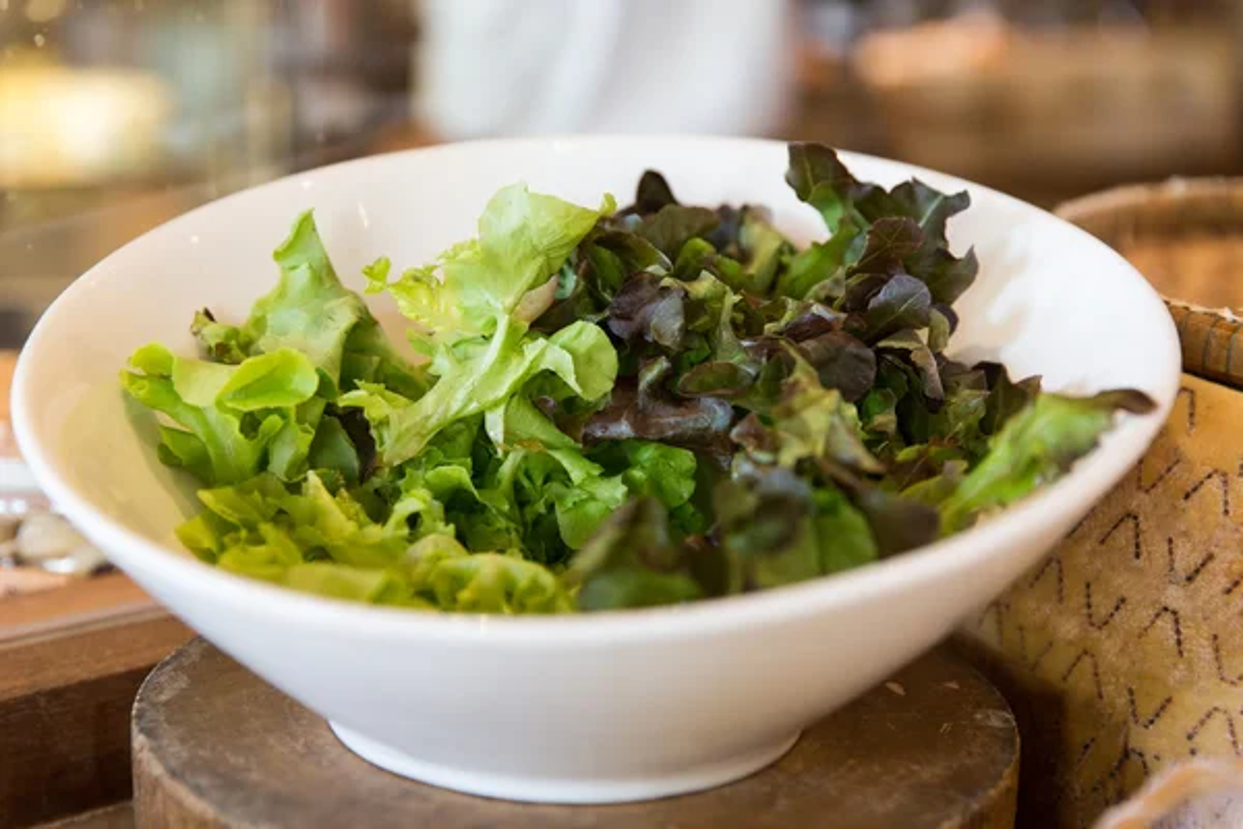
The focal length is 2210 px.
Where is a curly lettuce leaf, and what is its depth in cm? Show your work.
Location: (485, 382)
Edges: (369, 421), (608, 340)
Apparent span = √((608 − 369)² + (421 − 340)²) = 252 px
Physical span ≈ 7.3 cm
Depth = focal length × physical span ÷ apparent span = 2210 × 7.3 ÷ 252 = 64.0 cm
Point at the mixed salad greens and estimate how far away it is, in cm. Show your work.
Location: (612, 409)
Edges: (164, 442), (1134, 392)
Apparent span = √((1134 − 164)² + (442 − 392)²) = 971 px
Physical span ≈ 28.0 cm
Depth = focal length × physical span ÷ apparent span = 2210 × 28.0 ÷ 971 = 63.7 cm
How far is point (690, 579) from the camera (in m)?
0.55
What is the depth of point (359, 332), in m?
0.69
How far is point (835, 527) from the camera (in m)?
0.56
